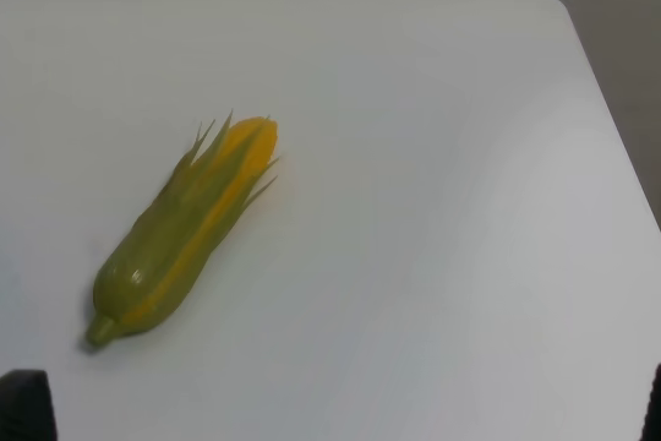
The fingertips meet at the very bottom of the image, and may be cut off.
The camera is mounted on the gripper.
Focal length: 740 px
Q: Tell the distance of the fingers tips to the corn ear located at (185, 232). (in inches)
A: 13.6
